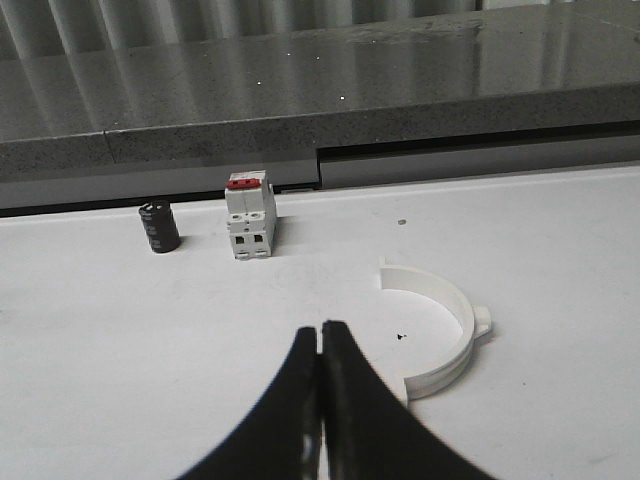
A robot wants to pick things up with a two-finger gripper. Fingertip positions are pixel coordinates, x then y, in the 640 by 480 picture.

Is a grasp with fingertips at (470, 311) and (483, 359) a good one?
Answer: No

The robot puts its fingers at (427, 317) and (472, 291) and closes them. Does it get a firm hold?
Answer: Yes

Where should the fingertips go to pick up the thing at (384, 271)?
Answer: [[444, 323], [502, 321]]

